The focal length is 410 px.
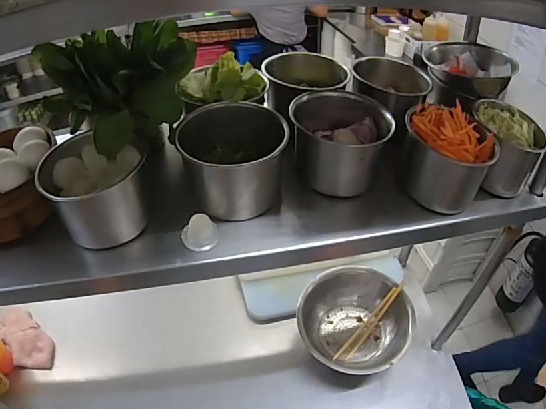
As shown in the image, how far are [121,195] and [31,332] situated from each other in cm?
61.8

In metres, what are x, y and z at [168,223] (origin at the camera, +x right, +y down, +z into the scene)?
(-0.117, 0.021, 0.449)

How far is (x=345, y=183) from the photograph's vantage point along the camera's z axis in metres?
0.49

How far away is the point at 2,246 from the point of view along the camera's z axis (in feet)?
1.39

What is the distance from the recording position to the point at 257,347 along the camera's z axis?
84.5cm

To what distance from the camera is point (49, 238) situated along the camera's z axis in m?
0.45

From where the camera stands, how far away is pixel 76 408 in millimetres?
691

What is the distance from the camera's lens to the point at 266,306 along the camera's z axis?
0.89 metres

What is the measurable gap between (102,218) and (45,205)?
0.254 ft

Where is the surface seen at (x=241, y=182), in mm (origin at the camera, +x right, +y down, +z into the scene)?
(-34, -24, 447)

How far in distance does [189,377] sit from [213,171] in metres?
0.54

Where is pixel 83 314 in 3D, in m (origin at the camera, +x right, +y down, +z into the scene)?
(-0.443, 0.262, 0.871)

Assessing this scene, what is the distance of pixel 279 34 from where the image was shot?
2289mm

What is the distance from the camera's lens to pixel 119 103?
41.3 cm

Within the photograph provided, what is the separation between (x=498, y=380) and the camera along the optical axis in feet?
4.93
